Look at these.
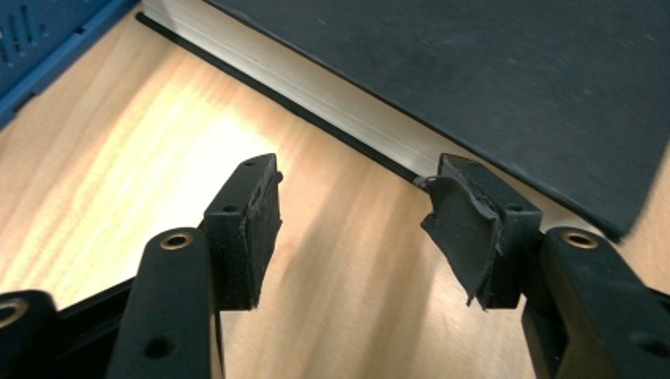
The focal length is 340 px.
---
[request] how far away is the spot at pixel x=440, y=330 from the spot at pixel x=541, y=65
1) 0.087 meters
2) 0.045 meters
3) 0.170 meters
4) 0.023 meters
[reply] 1) 0.087 meters
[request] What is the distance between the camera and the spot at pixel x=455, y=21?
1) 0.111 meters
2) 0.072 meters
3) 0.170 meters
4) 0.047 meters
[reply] 1) 0.111 meters
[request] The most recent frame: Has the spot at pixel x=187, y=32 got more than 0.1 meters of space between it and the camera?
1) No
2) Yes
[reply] 2) Yes
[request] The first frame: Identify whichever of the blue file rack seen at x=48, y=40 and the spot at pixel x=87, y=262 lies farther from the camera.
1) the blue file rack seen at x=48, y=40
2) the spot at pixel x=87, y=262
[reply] 1) the blue file rack seen at x=48, y=40
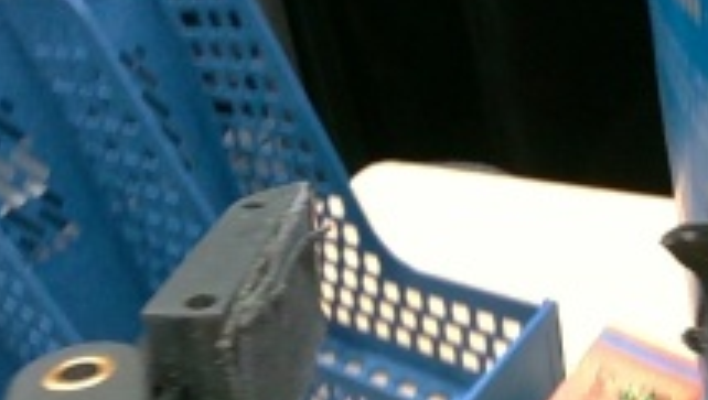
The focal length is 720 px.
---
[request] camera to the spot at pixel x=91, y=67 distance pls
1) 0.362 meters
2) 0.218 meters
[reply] 1) 0.362 meters
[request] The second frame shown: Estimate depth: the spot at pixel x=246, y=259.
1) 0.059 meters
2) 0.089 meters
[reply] 2) 0.089 meters
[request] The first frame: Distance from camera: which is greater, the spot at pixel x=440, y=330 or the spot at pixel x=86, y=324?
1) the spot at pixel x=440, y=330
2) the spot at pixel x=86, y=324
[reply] 1) the spot at pixel x=440, y=330
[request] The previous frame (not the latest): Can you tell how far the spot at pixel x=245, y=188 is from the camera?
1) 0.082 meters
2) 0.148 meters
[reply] 1) 0.082 meters
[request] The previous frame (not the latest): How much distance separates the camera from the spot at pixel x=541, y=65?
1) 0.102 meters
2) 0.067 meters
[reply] 1) 0.102 meters
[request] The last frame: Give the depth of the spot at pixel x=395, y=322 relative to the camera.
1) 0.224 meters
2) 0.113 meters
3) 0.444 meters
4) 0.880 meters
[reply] 3) 0.444 meters
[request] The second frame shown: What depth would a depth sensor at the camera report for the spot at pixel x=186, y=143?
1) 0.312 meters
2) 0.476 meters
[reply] 2) 0.476 meters
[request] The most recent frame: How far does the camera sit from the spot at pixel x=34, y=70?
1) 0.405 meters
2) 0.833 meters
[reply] 1) 0.405 meters
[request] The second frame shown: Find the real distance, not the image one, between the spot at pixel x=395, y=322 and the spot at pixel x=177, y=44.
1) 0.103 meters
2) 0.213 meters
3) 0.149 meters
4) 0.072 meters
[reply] 2) 0.213 meters
